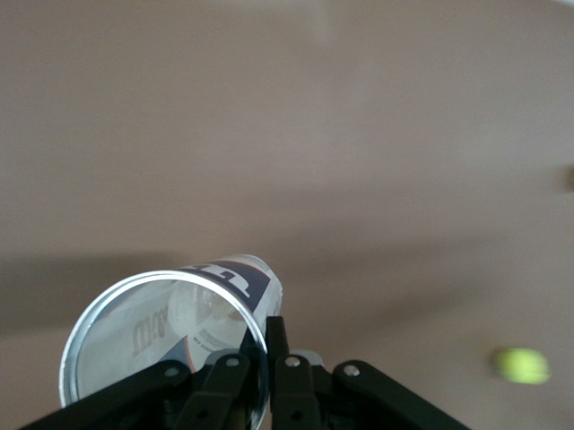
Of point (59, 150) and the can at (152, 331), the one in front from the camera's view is the can at (152, 331).
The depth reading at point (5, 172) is 356 millimeters.
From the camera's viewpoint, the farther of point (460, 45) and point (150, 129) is point (460, 45).
